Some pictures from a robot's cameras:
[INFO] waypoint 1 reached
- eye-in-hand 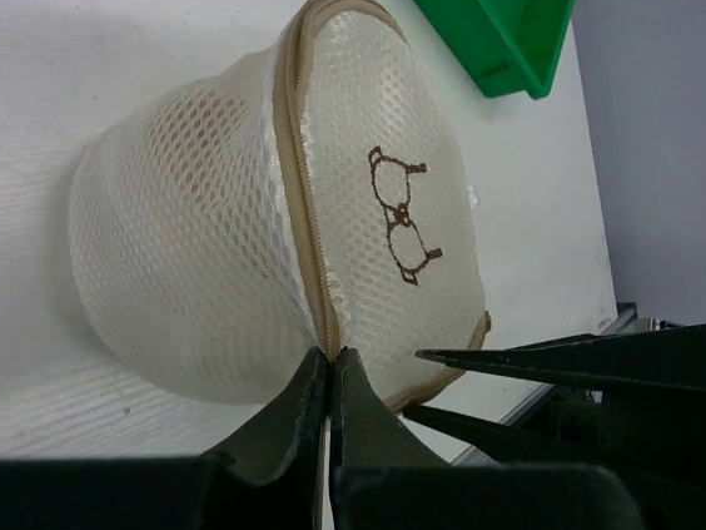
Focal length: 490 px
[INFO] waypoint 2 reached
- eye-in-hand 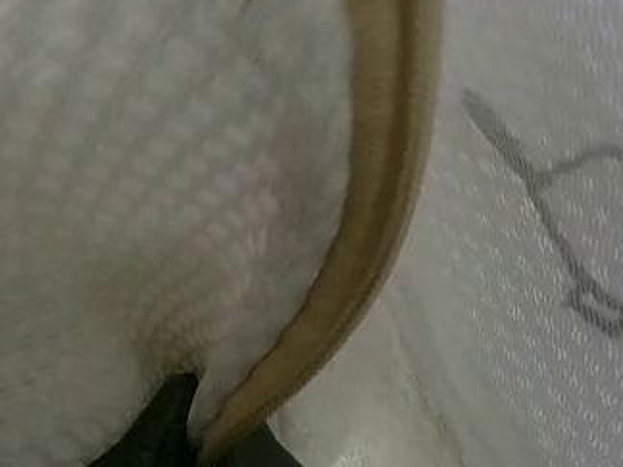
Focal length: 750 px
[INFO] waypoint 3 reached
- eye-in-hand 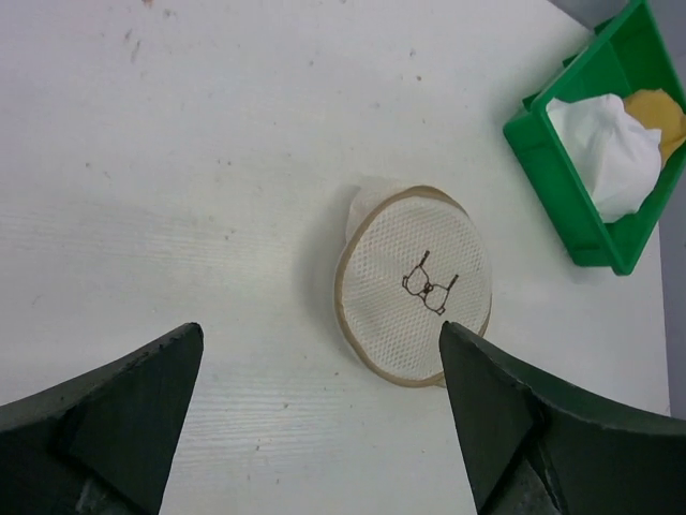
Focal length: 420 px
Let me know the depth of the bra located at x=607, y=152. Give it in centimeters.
51.9
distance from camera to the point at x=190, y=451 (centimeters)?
28.8
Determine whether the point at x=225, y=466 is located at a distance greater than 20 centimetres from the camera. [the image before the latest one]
No
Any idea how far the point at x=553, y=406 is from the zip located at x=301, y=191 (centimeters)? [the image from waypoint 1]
49.1
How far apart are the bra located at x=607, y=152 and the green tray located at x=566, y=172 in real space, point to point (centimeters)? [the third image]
9.7
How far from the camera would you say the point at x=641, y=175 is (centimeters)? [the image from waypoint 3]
52.9
